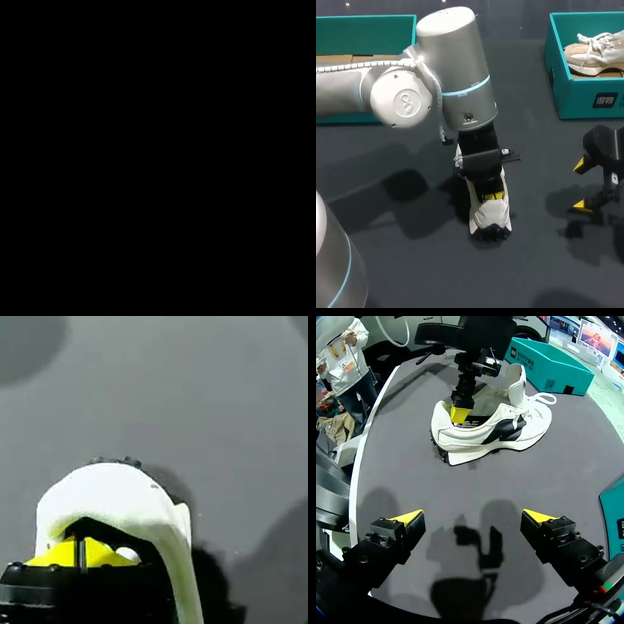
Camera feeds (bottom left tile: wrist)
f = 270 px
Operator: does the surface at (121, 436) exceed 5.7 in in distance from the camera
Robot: Yep.
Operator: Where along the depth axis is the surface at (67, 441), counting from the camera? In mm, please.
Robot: 217
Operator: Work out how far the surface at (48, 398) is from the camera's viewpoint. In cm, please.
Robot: 22.9
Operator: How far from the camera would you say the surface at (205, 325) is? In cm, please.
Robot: 25.2
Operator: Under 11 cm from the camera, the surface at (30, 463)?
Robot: Nope.
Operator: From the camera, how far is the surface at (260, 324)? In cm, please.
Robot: 25.4
